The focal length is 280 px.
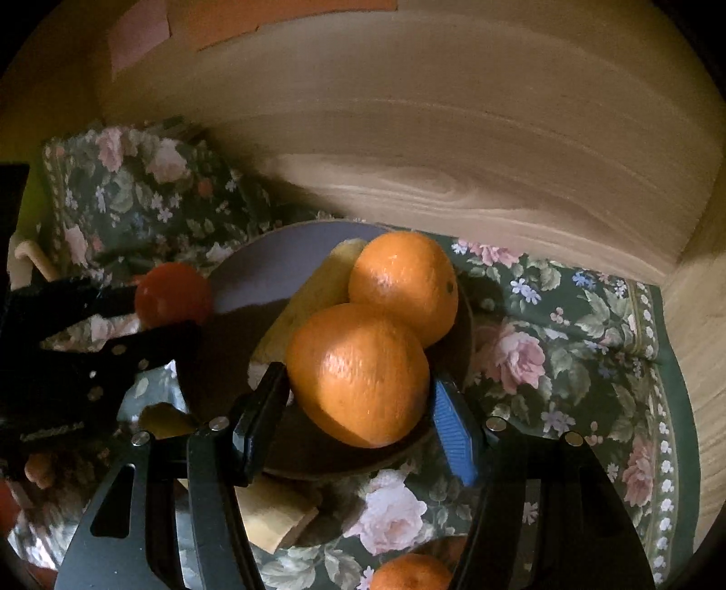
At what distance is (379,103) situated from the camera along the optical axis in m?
0.177

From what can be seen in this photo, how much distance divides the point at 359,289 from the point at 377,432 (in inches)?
2.70

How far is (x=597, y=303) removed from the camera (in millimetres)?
172

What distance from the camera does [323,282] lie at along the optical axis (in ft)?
0.520

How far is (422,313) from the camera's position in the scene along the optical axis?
126 millimetres

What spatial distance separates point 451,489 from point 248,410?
113 millimetres

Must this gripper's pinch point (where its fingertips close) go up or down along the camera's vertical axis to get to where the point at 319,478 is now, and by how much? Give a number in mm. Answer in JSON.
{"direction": "down", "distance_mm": 45}

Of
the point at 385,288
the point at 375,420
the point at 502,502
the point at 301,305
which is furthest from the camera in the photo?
the point at 301,305

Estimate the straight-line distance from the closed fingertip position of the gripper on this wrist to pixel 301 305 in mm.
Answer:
50

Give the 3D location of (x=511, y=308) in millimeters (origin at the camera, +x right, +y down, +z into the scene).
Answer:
(115, 6, 184)

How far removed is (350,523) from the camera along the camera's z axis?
0.354 feet

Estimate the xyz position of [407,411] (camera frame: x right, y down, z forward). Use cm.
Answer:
(1.9, 4.0, 9.4)

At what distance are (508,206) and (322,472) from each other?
233 mm

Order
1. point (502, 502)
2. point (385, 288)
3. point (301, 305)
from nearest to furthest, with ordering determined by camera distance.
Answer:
point (502, 502) → point (385, 288) → point (301, 305)

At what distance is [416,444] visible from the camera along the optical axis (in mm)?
120

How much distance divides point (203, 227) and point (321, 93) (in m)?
0.158

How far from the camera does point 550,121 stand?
0.441ft

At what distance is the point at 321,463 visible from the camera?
0.119m

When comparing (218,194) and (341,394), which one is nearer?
(341,394)

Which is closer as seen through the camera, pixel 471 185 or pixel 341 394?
pixel 341 394

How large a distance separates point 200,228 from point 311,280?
5.71 inches

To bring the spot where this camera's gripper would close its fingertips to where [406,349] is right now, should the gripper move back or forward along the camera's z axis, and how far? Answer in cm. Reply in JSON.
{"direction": "back", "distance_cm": 3.1}

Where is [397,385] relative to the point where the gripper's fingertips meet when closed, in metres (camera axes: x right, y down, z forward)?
(0.013, -0.008, -0.036)

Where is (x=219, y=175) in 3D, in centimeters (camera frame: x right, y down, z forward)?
(-12.6, -11.5, 21.8)

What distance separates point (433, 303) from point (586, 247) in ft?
0.639

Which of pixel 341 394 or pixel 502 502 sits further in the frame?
pixel 341 394

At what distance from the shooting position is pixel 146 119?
0.232 m
